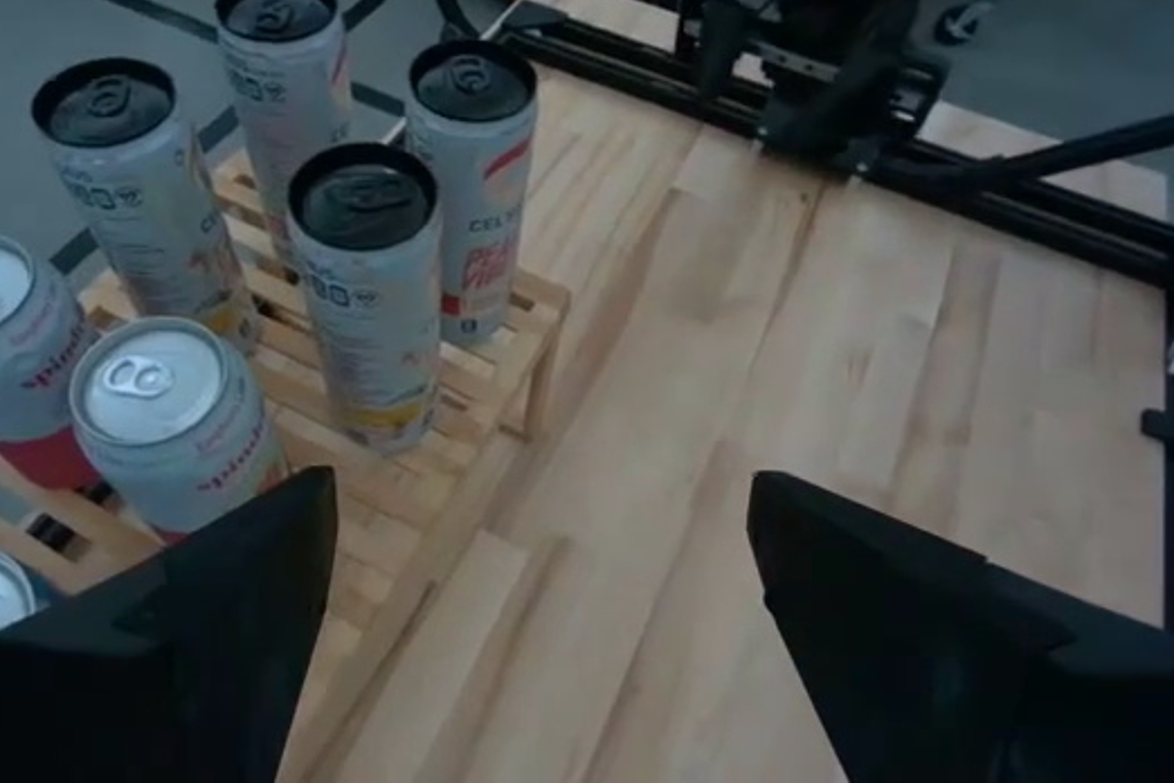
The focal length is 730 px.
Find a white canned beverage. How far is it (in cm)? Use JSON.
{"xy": [471, 77], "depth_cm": 30.9}
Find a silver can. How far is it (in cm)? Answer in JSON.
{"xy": [365, 223], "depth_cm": 25.9}
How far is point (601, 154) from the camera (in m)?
0.775
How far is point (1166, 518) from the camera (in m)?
0.579
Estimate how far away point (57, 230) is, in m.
1.838
